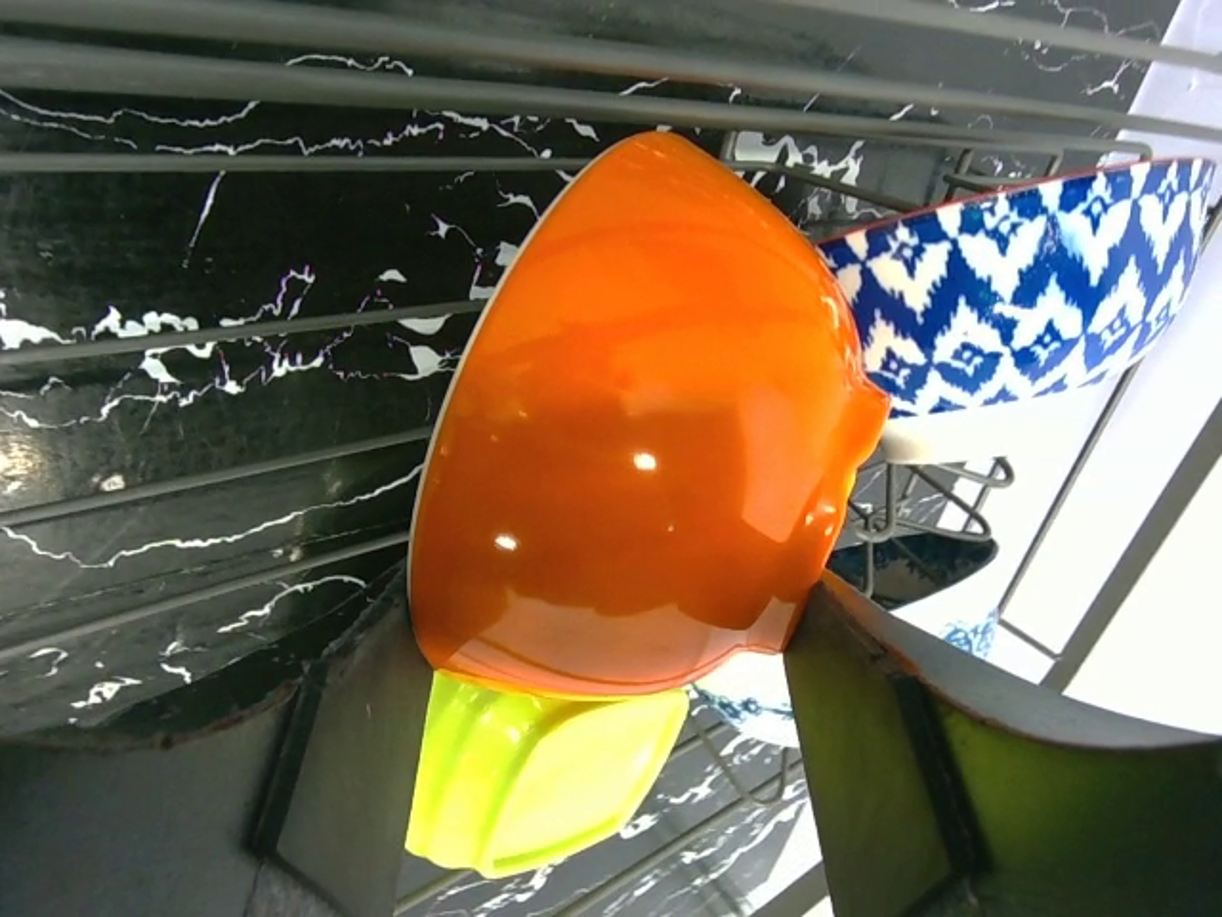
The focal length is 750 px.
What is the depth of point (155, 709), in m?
0.07
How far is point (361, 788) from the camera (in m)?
0.10
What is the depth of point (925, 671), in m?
0.08
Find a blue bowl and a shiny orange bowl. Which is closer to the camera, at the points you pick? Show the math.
Blue bowl: at (1028, 291), depth ≈ 14.8 cm
Shiny orange bowl: at (663, 415), depth ≈ 10.5 cm
Depths: 10.5 < 14.8
Answer: shiny orange bowl
